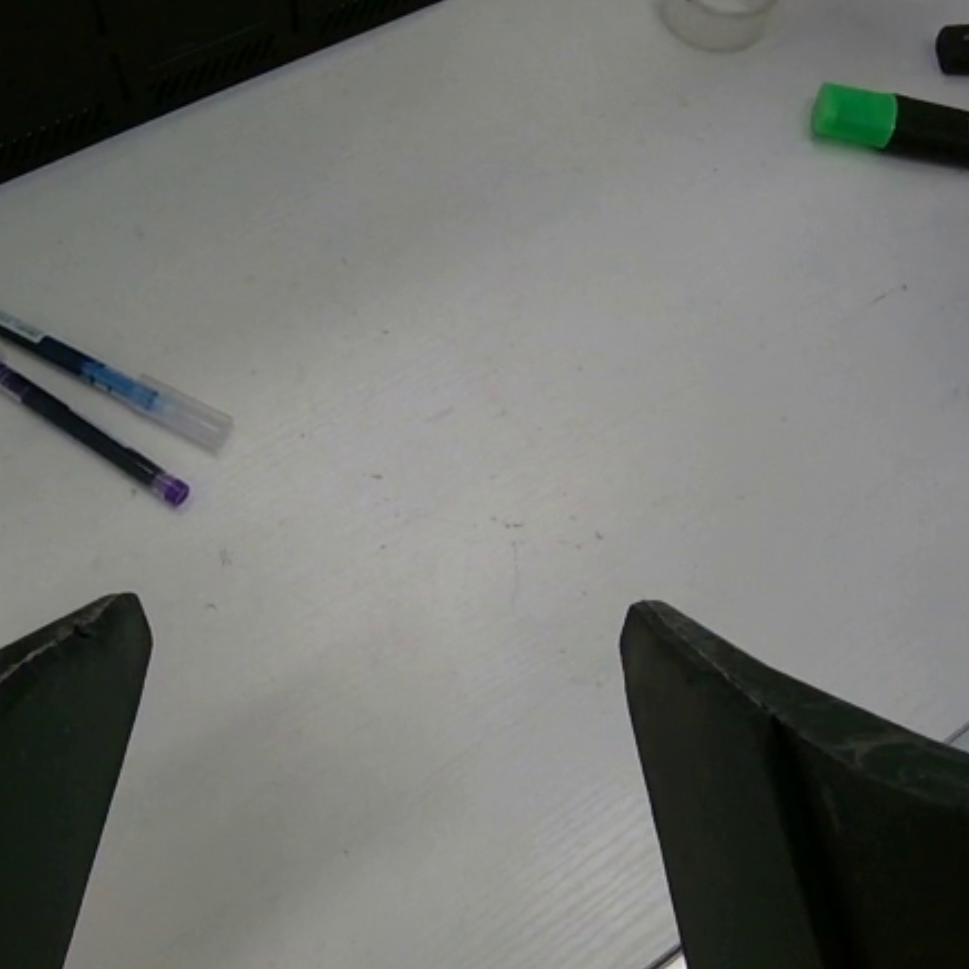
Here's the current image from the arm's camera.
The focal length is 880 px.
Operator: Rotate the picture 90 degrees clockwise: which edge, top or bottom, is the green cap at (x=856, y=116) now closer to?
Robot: bottom
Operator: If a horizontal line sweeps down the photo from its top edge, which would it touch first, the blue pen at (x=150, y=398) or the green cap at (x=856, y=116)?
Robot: the green cap
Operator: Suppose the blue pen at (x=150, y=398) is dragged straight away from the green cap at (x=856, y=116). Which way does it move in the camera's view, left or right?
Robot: left
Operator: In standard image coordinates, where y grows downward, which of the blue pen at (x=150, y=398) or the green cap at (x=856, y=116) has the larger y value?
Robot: the blue pen
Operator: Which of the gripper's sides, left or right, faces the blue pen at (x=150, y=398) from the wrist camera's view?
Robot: left
